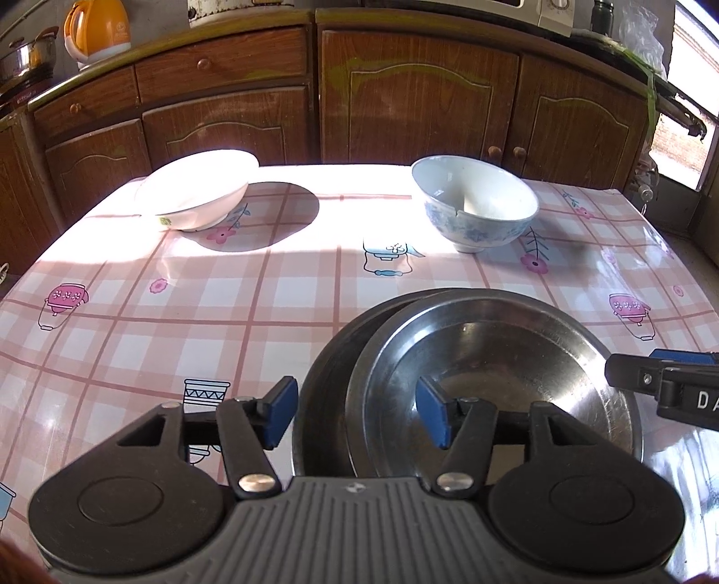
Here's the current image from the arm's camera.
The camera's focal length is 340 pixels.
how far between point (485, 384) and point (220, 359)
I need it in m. around 0.183 m
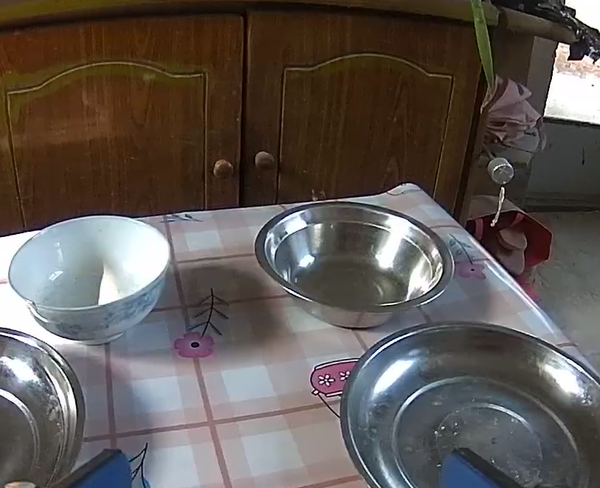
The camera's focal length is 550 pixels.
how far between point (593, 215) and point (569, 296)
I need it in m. around 0.674 m
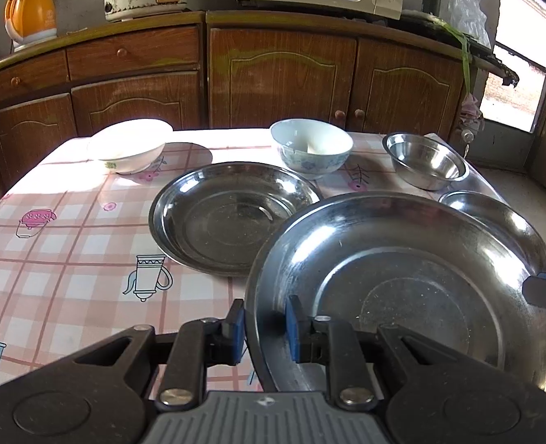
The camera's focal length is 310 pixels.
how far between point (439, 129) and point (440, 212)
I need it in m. around 0.802 m
